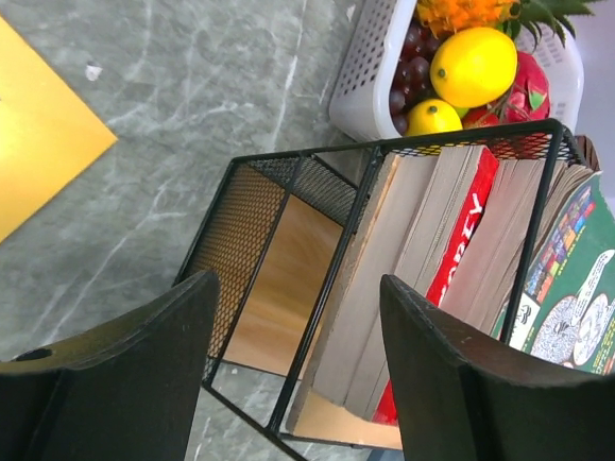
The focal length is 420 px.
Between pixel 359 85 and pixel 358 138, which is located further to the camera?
pixel 358 138

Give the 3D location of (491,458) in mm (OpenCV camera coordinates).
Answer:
(28, 34, 61)

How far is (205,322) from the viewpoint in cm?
13.4

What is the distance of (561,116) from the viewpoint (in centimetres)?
52.8

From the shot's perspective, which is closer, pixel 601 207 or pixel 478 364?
pixel 478 364

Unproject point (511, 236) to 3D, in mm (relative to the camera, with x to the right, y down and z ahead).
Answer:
(80, 2, 161)

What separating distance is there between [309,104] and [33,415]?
36.4 cm

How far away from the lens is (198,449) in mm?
352

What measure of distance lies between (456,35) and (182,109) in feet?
0.780

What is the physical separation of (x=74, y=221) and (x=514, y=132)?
26.5 centimetres

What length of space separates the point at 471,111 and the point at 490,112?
2.4 centimetres

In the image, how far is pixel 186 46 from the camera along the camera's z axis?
1.016 ft

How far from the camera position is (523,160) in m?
0.171

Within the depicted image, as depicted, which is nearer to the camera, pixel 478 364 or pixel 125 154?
pixel 478 364

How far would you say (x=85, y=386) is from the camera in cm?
6.6

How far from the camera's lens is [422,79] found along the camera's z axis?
0.365 m

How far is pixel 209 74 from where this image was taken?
324 millimetres

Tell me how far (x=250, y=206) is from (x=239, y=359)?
0.141 m

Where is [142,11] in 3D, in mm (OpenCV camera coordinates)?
(-114, -152, 288)

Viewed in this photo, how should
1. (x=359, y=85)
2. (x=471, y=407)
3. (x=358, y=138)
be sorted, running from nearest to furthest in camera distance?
(x=471, y=407), (x=359, y=85), (x=358, y=138)

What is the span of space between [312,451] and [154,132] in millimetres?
355

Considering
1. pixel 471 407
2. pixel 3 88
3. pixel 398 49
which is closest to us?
pixel 471 407

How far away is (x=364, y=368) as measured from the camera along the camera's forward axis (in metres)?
0.182
